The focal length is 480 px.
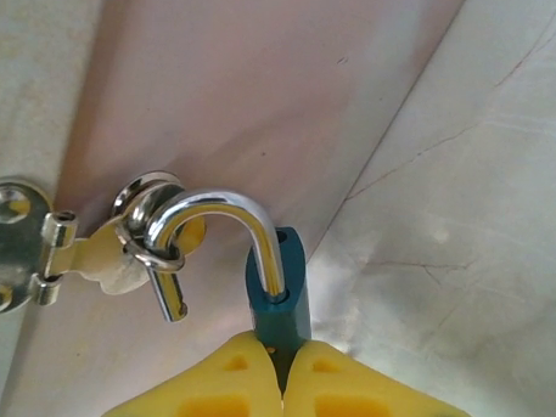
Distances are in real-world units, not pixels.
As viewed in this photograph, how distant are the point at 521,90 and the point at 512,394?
0.06 metres

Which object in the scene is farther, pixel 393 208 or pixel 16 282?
pixel 393 208

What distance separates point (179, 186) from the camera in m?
0.07

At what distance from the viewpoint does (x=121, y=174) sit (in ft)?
0.23

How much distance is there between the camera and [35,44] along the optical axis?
0.167ft

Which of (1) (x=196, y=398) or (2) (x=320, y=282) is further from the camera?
(2) (x=320, y=282)

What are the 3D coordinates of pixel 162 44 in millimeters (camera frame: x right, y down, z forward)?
(-15, -21, 60)

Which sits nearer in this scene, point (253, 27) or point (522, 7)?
point (253, 27)

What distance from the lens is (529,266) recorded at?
0.292ft

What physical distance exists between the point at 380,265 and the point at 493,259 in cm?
2.6

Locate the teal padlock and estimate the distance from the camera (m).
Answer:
(278, 286), 0.081 m

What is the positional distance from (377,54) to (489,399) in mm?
70

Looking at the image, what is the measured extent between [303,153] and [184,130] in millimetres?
28

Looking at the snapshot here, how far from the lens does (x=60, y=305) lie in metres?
0.08

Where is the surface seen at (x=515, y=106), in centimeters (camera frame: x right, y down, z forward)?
(4.5, -1.9, 9.0)

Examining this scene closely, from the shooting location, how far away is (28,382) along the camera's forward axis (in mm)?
88

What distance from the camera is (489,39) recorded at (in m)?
0.09

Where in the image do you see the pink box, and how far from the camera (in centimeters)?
[258, 40], 6.7 centimeters

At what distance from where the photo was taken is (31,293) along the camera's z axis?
0.226 ft
